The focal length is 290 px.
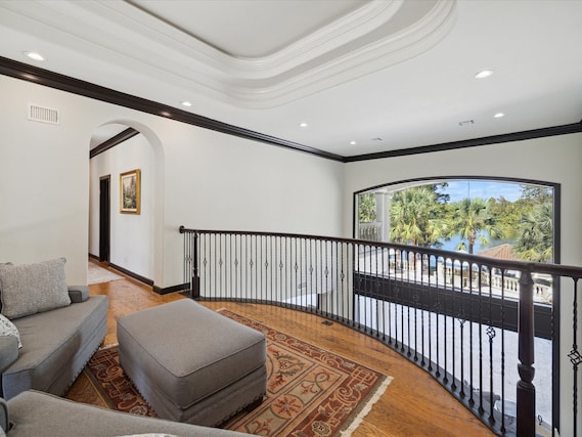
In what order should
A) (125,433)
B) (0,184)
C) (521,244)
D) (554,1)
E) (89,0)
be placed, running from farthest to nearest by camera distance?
1. (521,244)
2. (0,184)
3. (89,0)
4. (554,1)
5. (125,433)

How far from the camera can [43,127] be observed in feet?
10.5

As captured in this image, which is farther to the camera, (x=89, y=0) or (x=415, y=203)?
(x=415, y=203)

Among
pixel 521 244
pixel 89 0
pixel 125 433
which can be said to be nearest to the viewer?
pixel 125 433

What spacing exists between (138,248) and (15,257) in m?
2.26

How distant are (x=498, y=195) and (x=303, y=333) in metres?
6.56

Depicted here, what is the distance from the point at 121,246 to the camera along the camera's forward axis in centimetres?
596

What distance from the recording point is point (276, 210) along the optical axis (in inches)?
232

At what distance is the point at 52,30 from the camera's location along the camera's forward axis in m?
2.49

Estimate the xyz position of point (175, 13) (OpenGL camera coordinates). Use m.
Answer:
(-1.02, 1.81, -2.57)

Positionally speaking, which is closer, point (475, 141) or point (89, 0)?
point (89, 0)

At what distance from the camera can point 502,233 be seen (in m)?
7.08

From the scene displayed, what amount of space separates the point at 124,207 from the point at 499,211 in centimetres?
859

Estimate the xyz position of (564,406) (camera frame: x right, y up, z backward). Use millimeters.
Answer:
(4041, -2783, -4189)

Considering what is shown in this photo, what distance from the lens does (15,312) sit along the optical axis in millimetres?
2150

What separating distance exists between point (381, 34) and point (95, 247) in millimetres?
7651

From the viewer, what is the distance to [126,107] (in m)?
3.80

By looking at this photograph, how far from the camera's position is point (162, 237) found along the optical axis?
424 centimetres

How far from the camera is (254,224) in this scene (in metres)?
5.46

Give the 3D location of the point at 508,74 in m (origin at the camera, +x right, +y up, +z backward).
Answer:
(2.22, 1.47, -2.90)

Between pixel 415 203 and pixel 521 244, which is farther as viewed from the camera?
pixel 415 203

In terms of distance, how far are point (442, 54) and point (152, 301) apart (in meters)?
4.42

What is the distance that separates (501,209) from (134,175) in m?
8.24
